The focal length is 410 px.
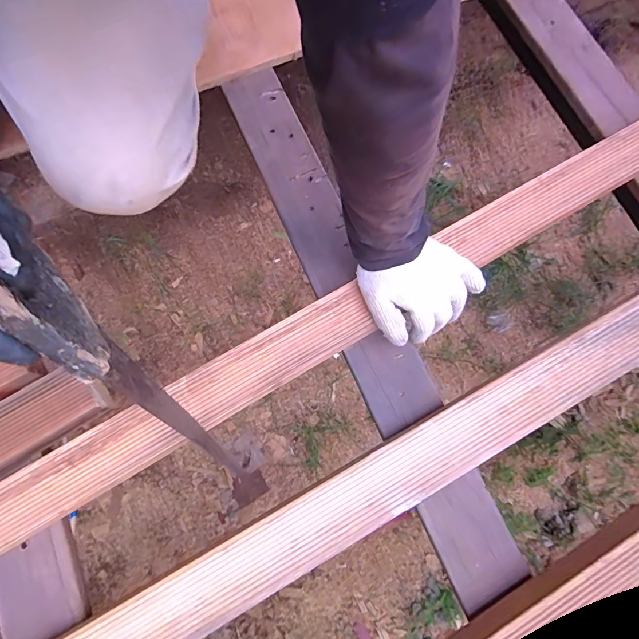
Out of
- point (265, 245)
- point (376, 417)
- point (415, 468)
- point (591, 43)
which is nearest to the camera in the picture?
point (415, 468)

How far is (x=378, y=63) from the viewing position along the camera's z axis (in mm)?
229

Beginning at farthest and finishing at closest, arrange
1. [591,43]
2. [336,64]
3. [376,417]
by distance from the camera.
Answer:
[591,43] → [376,417] → [336,64]

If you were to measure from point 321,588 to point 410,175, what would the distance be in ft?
4.040

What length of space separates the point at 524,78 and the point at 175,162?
183.3 centimetres

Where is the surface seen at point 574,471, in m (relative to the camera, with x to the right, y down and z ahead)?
(0.797, 0.475, 1.273)

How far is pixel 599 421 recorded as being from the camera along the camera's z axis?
132.0 centimetres

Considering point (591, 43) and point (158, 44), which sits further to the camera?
point (591, 43)

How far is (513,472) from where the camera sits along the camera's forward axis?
125.0 cm

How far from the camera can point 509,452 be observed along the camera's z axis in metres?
1.247

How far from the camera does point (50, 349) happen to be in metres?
0.284

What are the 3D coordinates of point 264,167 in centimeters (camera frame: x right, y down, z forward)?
(-8.3, -23.0, 61.6)

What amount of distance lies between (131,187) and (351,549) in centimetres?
119.6

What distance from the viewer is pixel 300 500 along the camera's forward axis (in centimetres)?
46.0

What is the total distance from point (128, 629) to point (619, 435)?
1.465 meters

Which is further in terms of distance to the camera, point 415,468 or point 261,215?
point 261,215

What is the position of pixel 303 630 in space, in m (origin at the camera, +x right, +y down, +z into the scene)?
(-0.045, 0.884, 1.157)

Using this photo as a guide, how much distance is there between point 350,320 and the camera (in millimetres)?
508

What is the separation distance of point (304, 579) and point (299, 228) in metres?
1.064

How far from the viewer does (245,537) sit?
44.2cm

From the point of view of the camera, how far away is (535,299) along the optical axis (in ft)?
4.599

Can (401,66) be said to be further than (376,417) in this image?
No

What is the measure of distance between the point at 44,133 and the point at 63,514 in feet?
1.293
